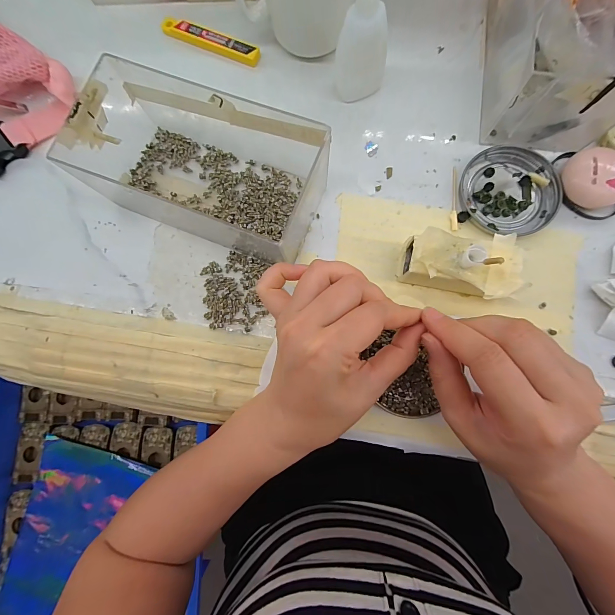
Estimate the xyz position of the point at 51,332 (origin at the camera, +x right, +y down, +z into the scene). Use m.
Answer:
(-0.219, 0.021, 0.259)

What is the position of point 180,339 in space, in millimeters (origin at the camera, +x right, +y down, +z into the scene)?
(-105, 27, 252)

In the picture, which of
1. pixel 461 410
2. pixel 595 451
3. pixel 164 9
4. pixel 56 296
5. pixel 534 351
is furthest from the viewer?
pixel 164 9

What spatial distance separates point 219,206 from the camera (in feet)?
0.875

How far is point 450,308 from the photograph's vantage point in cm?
24.8

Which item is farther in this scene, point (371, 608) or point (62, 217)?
point (62, 217)

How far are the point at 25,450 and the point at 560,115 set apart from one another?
32.86 inches

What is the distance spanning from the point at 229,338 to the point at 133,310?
89 millimetres

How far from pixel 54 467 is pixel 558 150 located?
80.1cm

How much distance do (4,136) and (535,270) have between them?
0.490 m

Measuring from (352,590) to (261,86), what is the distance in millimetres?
411

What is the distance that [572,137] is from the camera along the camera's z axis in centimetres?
25.4

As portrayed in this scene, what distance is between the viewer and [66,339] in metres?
0.257

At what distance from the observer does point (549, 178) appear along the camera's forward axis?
10.06 inches

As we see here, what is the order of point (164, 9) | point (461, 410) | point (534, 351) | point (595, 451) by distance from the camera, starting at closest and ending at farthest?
1. point (534, 351)
2. point (461, 410)
3. point (595, 451)
4. point (164, 9)

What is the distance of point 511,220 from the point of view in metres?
0.257

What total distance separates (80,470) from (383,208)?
0.632m

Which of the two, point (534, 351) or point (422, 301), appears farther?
point (422, 301)

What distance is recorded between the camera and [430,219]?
260 millimetres

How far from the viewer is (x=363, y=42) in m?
0.237

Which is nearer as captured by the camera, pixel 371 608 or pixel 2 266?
pixel 371 608

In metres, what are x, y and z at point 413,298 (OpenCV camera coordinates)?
(0.088, -0.008, 0.252)

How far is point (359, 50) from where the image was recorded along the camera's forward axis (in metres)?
0.241
